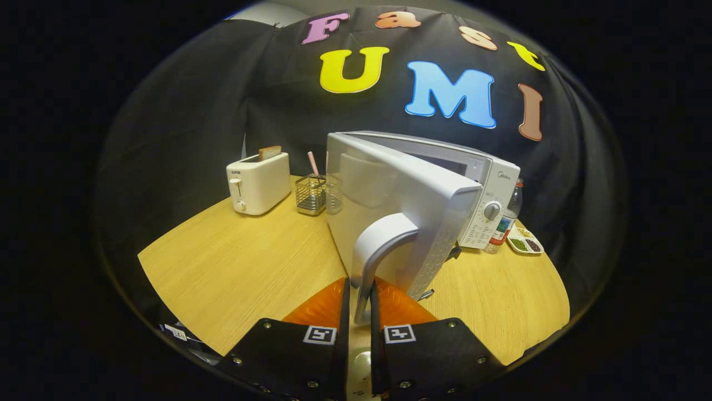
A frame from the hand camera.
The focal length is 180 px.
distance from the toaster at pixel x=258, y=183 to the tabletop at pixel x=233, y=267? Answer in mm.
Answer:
It's about 259 millimeters.
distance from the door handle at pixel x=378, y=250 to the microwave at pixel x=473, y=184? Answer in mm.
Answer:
It's about 75 millimeters.
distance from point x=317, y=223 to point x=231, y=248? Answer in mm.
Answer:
It's about 232 millimeters.
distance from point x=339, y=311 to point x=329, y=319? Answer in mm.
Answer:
It's about 10 millimeters.
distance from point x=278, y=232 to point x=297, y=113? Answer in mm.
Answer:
It's about 632 millimeters.
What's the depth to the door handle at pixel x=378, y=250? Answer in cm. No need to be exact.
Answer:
It's roughly 11 centimeters from the lens.
